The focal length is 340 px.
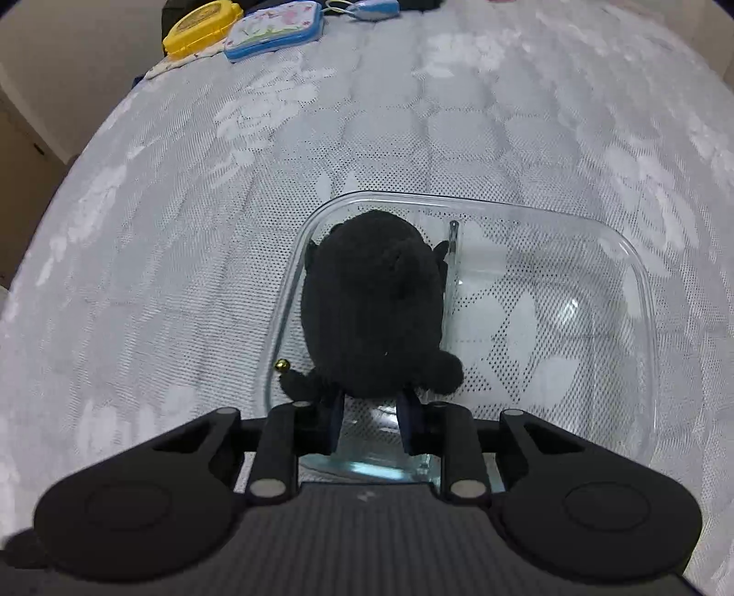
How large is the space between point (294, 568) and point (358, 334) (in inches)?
3.89

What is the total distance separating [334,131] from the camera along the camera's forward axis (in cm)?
27.9

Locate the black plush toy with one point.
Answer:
[374,307]

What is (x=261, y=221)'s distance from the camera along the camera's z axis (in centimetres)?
24.8

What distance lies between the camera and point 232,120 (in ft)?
1.025

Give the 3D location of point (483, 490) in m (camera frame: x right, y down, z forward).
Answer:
(0.023, 0.035, 0.057)

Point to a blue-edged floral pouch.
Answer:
(275, 30)

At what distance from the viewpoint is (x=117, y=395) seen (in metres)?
0.206

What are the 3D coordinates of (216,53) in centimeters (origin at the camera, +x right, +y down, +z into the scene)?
(-26.0, -44.4, 42.0)

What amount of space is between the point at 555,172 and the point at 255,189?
0.250 m

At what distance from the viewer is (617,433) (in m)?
0.158

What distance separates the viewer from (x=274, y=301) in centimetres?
21.9

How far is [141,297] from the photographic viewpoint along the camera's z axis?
0.237 meters

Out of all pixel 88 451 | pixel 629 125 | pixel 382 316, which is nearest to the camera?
pixel 382 316

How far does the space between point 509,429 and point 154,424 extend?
22.4cm

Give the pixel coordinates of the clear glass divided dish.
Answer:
(642, 293)

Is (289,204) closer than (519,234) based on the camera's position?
No

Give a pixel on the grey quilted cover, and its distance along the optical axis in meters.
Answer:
(183,229), 0.258 meters

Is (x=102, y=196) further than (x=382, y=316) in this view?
Yes

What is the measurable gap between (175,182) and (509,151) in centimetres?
31.5

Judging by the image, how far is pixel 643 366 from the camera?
0.555ft
